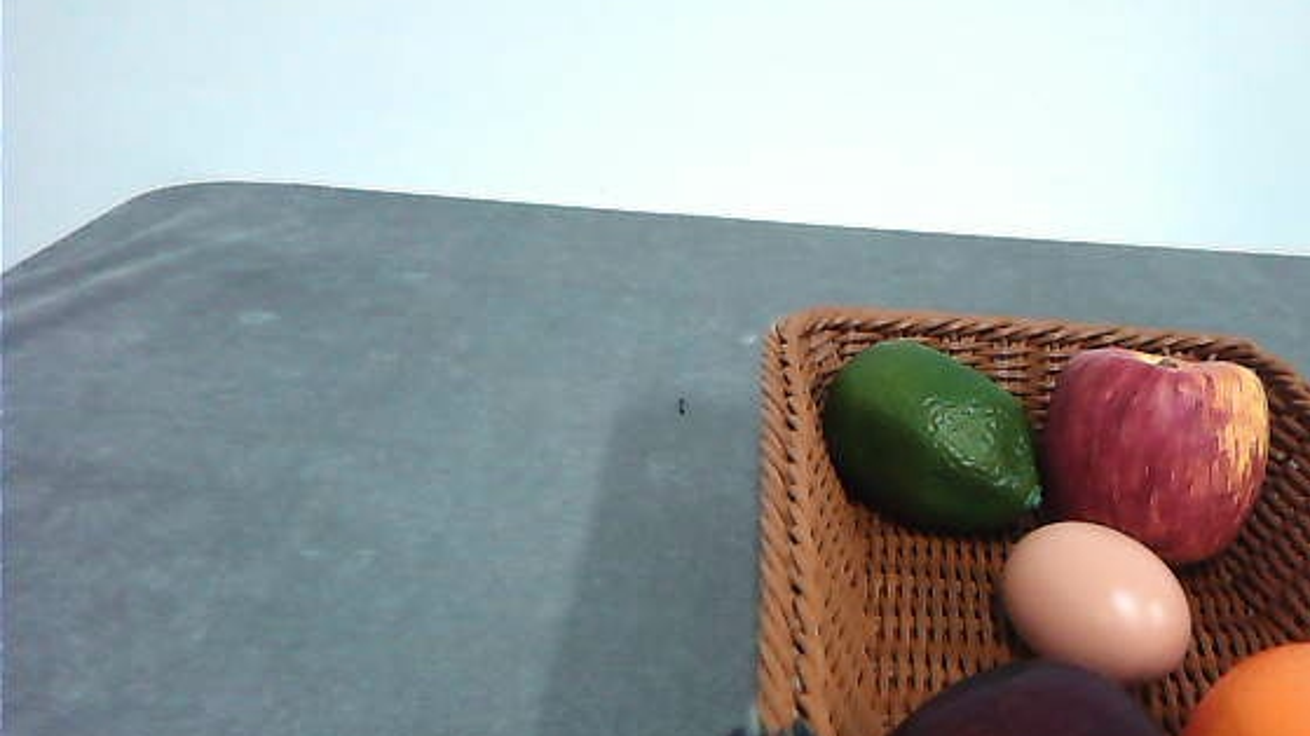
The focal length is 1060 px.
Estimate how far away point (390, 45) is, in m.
0.639
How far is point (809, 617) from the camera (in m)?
0.243
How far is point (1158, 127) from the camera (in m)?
0.682
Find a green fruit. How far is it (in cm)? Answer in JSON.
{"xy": [929, 439], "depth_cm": 35.1}
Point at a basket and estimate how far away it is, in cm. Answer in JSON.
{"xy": [877, 615], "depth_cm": 34.0}
